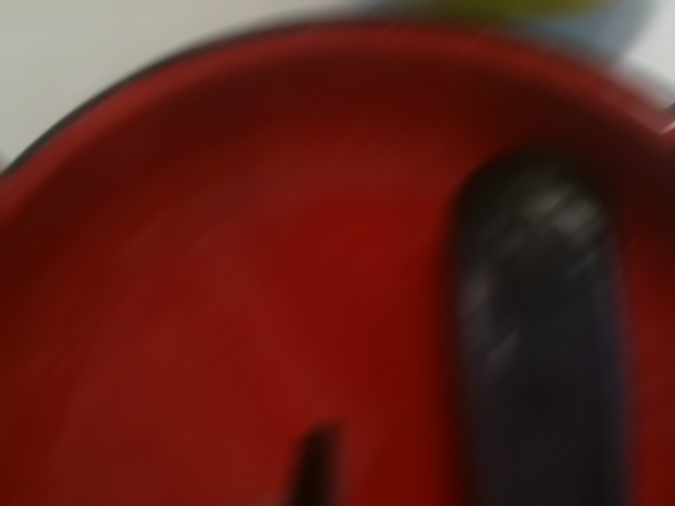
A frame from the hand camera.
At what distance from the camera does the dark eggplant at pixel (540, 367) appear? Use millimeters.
It's 199mm away.
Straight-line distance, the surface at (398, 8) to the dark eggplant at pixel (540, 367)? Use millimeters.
~110mm
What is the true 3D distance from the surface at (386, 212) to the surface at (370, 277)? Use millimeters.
Close to 18mm.
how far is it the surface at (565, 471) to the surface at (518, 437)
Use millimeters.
roughly 12mm
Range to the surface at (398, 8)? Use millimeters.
The depth is 253mm.
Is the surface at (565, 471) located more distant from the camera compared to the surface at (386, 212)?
no
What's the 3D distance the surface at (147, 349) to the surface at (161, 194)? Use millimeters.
My estimate is 42mm.
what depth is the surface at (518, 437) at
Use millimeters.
Its depth is about 198mm.
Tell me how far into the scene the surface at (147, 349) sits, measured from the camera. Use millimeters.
Estimated at 250mm.
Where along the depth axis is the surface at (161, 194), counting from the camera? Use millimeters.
I'd estimate 248mm.
